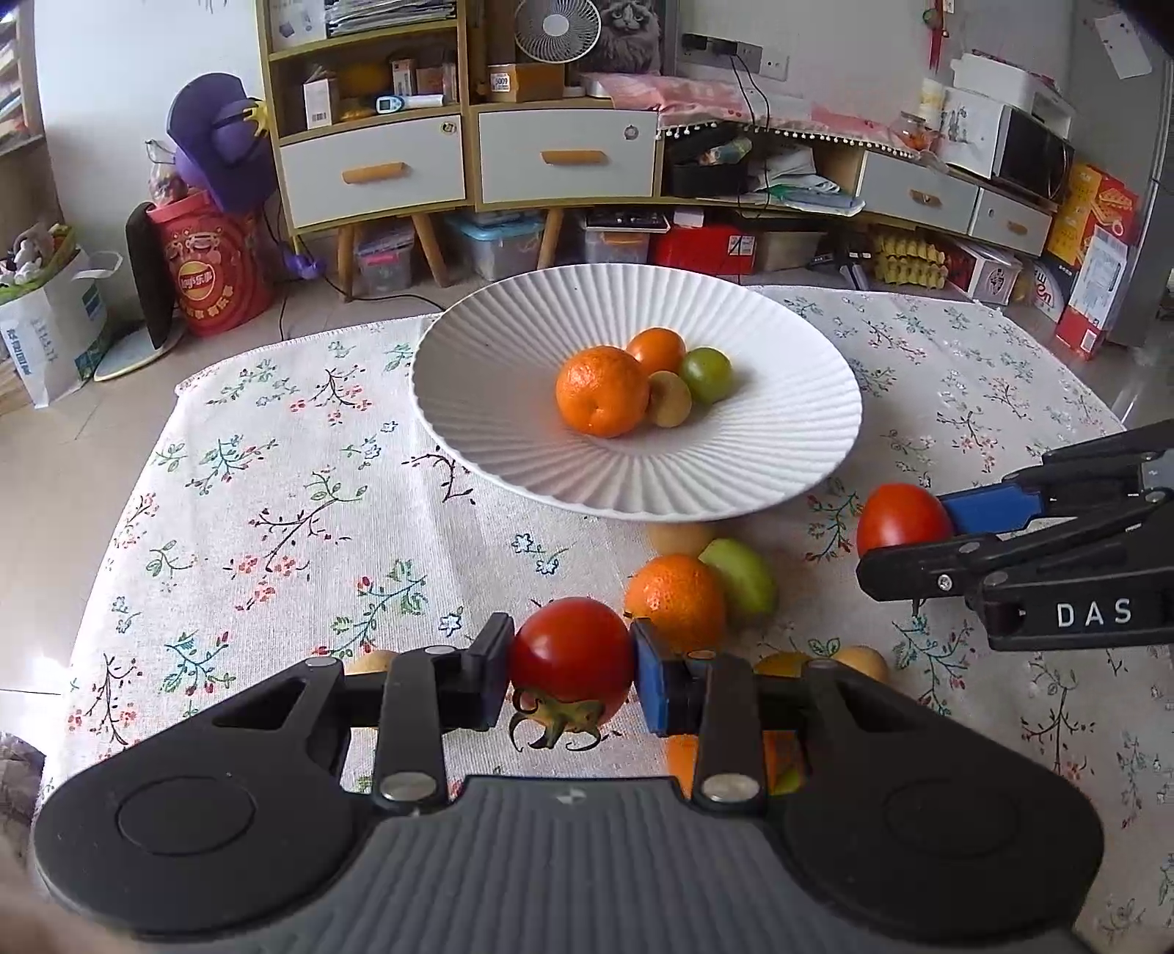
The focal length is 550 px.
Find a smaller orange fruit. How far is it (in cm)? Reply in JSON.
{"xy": [658, 349], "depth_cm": 26.2}
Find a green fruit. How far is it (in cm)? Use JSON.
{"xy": [748, 581], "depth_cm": 17.9}
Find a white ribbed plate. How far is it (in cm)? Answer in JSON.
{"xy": [486, 365], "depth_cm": 25.9}
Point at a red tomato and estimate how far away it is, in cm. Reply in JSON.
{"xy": [899, 514], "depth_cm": 16.1}
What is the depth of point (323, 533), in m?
0.220
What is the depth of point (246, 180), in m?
0.833
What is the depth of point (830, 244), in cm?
116.9
